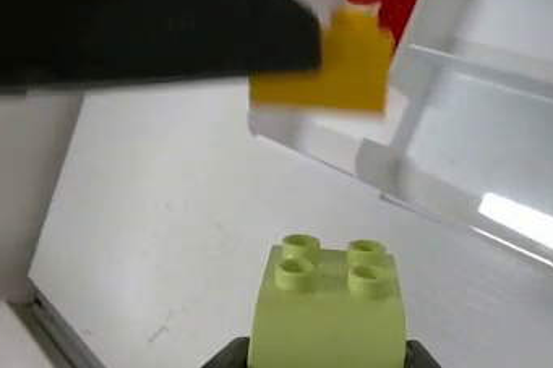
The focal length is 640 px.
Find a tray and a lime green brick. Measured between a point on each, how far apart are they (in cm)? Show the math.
Tray: at (501, 127), depth: about 34.0 cm
Lime green brick: at (328, 334), depth: about 12.9 cm
Difference in the image plane: about 12.4 cm
Depth difference = 34.0 - 12.9 = 21.1 cm
Total distance = sqrt(difference in the image plane^2 + depth difference^2) = sqrt(12.4^2 + 21.1^2) = 24.5 cm
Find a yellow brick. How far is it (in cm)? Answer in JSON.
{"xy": [349, 81], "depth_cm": 14.4}
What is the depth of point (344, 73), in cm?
14.3
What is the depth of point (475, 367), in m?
0.336
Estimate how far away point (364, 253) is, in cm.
15.0
